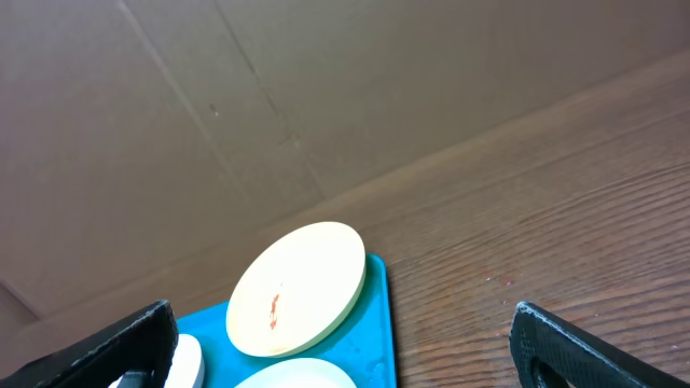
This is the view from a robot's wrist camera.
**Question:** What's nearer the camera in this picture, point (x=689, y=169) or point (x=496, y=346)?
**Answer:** point (x=496, y=346)

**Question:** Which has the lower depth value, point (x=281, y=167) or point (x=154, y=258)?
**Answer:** point (x=281, y=167)

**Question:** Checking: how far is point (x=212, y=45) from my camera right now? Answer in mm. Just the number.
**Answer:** 560

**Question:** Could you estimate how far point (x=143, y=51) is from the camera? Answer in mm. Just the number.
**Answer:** 571

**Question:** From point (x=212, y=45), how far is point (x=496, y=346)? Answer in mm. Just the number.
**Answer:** 564

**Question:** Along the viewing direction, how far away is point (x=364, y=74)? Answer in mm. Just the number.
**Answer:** 562

